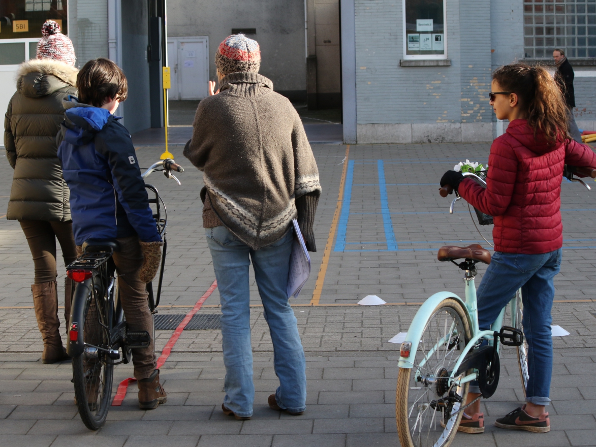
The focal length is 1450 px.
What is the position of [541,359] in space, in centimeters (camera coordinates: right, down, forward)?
(119, 66, 711)

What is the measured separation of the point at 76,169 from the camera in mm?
7448

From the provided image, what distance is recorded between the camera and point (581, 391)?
7.87 meters

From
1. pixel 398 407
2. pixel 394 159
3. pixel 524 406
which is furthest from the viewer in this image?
pixel 394 159

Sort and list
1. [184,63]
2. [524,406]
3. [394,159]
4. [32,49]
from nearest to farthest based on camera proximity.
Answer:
[524,406]
[394,159]
[32,49]
[184,63]

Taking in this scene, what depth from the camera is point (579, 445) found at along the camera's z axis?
668 centimetres

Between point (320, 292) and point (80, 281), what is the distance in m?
5.49

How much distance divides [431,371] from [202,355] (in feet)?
10.5

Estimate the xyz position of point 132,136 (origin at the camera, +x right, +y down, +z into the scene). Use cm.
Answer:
(-429, -225, 3775)

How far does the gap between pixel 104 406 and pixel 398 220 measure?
11.3m

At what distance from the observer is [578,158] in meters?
6.96

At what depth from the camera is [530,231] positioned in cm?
673

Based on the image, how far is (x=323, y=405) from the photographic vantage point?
25.5 feet

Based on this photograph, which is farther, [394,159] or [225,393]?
[394,159]

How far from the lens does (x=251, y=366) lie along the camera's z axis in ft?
24.1

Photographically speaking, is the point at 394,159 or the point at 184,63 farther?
the point at 184,63

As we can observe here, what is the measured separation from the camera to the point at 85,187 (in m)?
7.48

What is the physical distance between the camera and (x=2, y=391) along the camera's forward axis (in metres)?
8.28

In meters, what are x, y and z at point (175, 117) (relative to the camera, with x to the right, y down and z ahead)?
(-4.24, -3.67, 50.40)

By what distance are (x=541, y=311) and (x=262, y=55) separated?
5545 centimetres

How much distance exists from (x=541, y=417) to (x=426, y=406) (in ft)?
2.53

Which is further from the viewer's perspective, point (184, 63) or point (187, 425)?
point (184, 63)

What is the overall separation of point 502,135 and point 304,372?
1.65 m
